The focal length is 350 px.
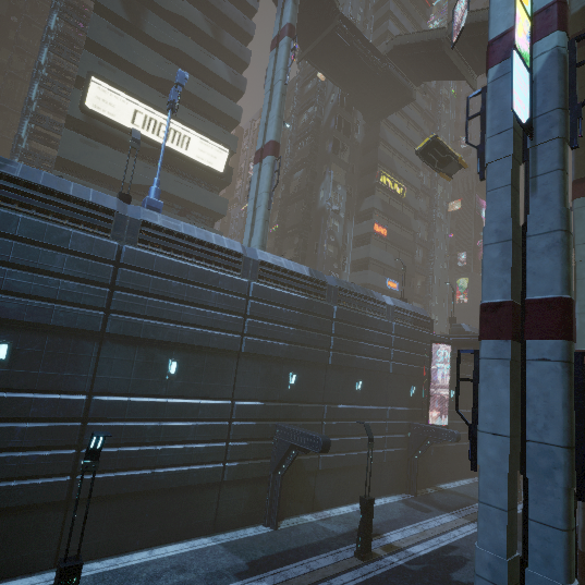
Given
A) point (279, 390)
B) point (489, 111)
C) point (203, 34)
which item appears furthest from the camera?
point (203, 34)

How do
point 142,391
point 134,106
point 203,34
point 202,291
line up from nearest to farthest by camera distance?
point 142,391
point 202,291
point 134,106
point 203,34

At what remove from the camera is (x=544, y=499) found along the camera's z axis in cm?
774

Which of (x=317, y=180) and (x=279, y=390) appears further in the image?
(x=317, y=180)

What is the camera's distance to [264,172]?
75.9ft

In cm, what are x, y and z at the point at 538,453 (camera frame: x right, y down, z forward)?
(601, 394, 801)

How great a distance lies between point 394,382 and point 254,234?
561 inches

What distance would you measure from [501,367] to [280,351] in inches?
445

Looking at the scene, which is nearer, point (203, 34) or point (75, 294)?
point (75, 294)

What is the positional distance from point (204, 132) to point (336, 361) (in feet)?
71.4

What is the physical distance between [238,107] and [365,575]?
3497cm

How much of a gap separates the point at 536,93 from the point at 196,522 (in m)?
20.2

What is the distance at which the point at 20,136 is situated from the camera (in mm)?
26036

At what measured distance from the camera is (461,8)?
71.0 m

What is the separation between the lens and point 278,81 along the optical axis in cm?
2454

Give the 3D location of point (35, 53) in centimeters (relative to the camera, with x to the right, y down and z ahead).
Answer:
(-3197, -2957, 4700)

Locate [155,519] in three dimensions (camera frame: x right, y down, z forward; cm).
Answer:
(-562, 935, 1399)

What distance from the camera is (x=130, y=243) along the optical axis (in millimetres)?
14986

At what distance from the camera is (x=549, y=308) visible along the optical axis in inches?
339

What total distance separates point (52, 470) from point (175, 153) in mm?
23273

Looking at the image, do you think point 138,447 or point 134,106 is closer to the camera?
point 138,447

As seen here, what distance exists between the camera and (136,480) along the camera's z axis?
1358cm

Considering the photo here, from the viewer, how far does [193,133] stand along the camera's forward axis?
28.8m
